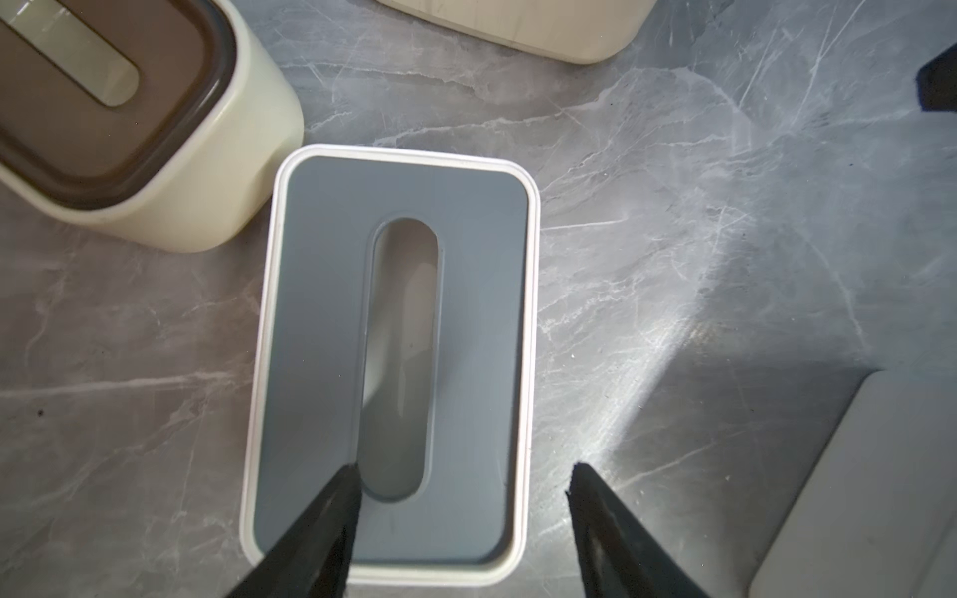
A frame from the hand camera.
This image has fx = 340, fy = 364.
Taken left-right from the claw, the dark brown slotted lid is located 16.3 cm to the left.
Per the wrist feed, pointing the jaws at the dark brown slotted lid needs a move up.
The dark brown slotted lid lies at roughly 14.3 cm from the camera.
